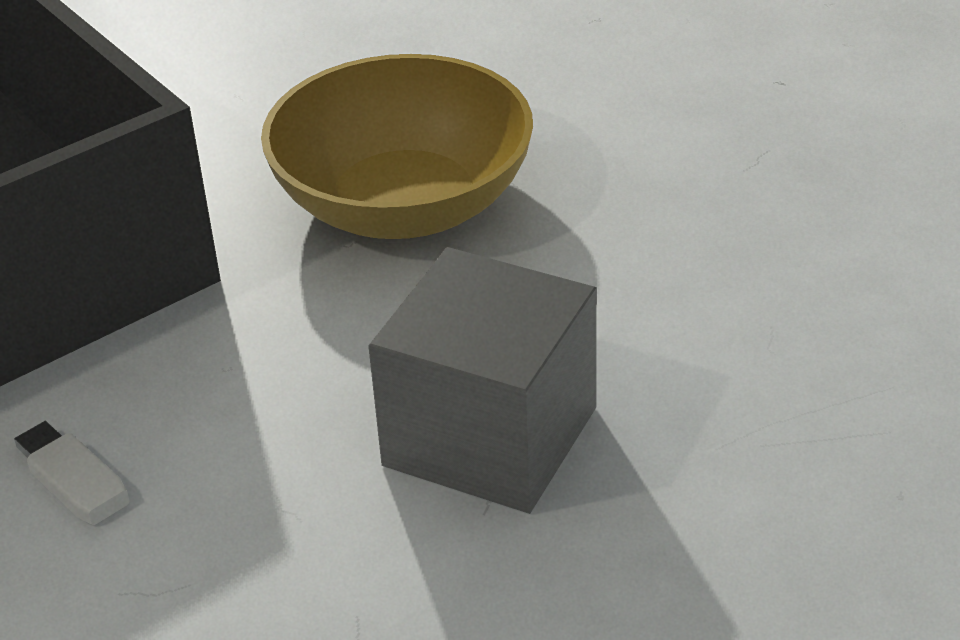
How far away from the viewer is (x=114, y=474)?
54.0 cm

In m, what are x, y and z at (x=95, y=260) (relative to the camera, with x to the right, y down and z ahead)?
(-0.130, -0.020, 0.584)

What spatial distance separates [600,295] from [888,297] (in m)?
0.10

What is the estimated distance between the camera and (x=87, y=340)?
0.60 m

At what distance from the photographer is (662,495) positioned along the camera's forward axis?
0.53 meters

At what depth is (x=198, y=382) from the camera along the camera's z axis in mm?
583

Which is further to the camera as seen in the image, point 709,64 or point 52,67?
point 709,64

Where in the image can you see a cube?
(485, 377)

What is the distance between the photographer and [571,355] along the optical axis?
1.727ft

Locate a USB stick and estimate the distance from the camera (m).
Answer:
(72, 473), 0.541 m

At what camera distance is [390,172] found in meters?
0.67

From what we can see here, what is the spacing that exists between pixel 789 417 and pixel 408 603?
142 mm

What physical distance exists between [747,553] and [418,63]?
25.5 cm

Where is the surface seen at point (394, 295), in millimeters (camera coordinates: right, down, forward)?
(-31, -9, 614)

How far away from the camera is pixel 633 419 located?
0.56 meters

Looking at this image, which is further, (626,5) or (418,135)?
(626,5)

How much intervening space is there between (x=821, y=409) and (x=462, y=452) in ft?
0.40

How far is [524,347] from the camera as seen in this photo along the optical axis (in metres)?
0.51

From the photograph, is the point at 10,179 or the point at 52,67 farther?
the point at 52,67
